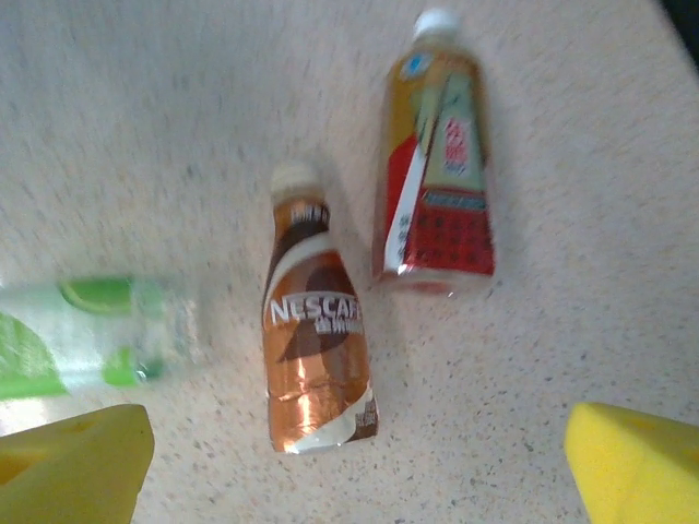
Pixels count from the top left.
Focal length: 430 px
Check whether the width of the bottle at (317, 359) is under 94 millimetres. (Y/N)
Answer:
Y
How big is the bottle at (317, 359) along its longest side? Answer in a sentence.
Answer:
It's 160 millimetres long.
